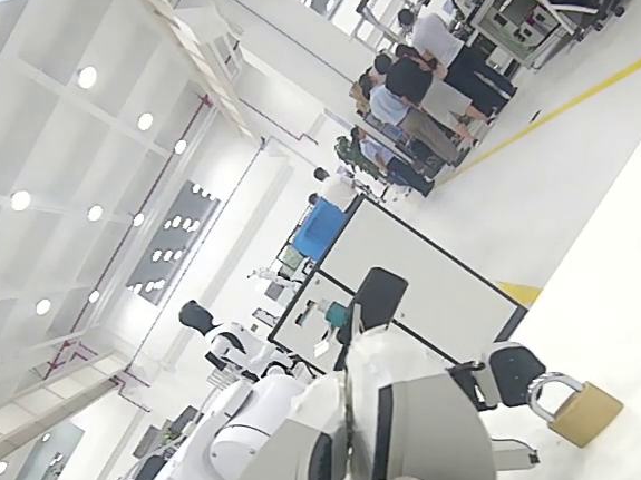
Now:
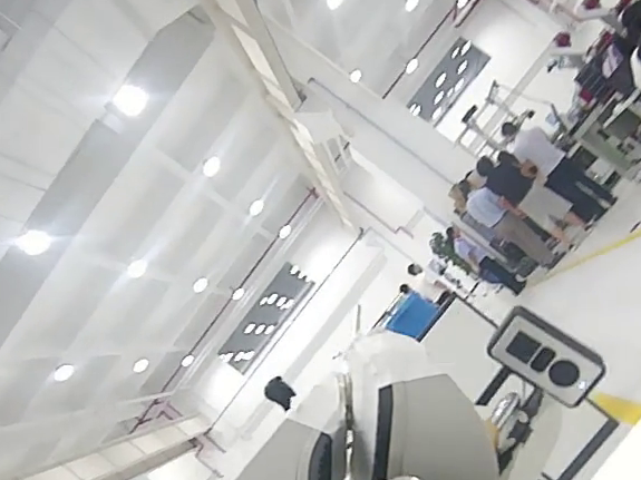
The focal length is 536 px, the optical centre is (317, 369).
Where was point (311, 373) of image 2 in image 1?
[229, 296]
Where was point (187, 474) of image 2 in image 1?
[113, 413]
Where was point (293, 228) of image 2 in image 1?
[189, 142]
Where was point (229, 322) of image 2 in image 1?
[133, 251]
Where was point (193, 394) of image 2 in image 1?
[106, 331]
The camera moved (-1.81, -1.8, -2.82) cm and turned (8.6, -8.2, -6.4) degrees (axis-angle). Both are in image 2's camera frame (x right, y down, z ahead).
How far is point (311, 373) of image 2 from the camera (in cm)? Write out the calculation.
In image 1: (229, 296)
Lens distortion: small
With the camera's turn undone = (229, 296) rotated by (-8.6, 8.2, 6.4) degrees = (311, 372)
Disparity in y = 372 - 373 = -1 px, too small to triangulate
Estimated depth ≈ 593.6 cm
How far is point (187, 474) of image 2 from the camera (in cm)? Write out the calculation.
In image 1: (113, 413)
Lens distortion: small
With the camera's turn undone = (113, 413) rotated by (-8.6, 8.2, 6.4) degrees = (186, 473)
Disparity in x = 186 - 187 = -1 px, too small to triangulate
Estimated depth ≈ 602.4 cm
